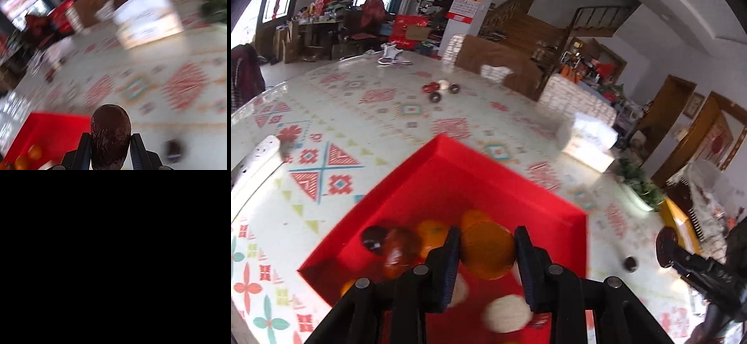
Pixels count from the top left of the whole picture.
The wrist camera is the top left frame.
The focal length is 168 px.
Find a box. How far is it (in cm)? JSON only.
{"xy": [147, 20], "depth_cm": 33.8}
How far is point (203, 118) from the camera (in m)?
0.191
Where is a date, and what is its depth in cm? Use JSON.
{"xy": [110, 140], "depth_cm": 10.5}
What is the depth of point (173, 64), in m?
0.288
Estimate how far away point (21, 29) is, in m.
3.653
